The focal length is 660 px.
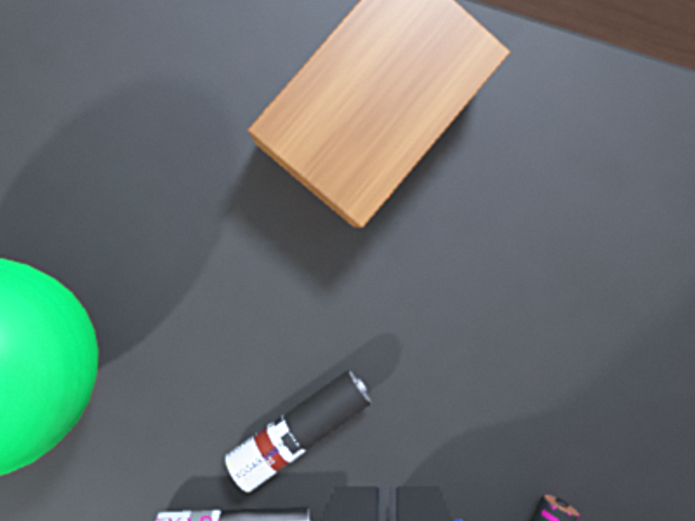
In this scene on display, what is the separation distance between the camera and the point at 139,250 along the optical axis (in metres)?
0.229

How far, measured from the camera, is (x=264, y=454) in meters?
0.222

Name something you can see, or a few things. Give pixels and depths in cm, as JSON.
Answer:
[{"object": "block", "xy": [377, 92], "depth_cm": 19.4}]

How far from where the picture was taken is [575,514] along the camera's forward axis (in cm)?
23.2

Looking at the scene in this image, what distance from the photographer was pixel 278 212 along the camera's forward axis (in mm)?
231

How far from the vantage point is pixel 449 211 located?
0.772 ft

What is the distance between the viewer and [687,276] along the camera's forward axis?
0.243m

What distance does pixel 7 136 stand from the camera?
224mm

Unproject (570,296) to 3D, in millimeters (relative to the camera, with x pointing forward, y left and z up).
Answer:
(240, -82, -13)

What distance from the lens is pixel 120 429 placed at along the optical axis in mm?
232
